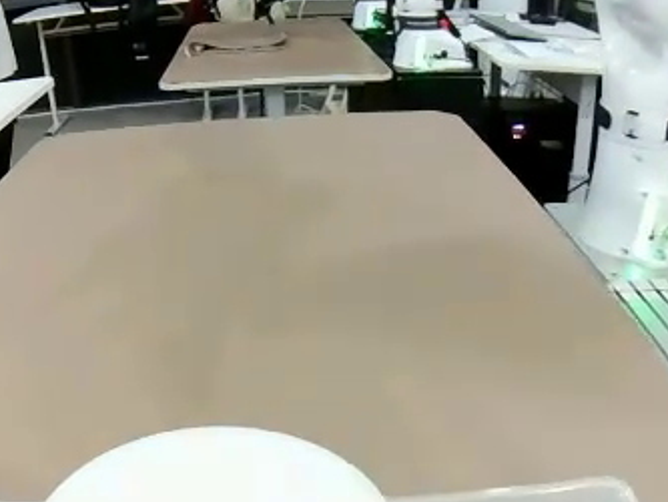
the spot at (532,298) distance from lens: 53cm
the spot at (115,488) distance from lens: 10cm
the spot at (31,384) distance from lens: 43cm
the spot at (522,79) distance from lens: 298cm
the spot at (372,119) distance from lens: 100cm
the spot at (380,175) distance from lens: 78cm
